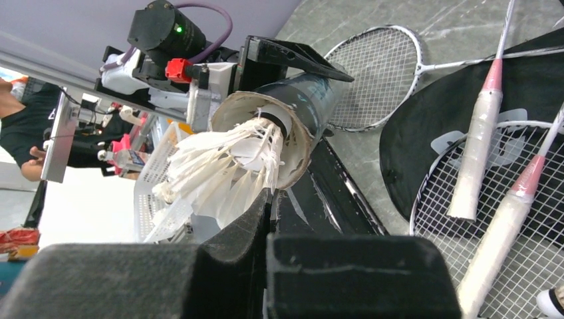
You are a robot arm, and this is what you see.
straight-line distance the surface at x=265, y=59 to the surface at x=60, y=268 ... 28.1 cm
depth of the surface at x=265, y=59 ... 28.9 cm
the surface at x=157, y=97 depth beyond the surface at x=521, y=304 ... 26.7 cm
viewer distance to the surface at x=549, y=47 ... 34.4 cm
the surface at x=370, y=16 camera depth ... 56.3 cm
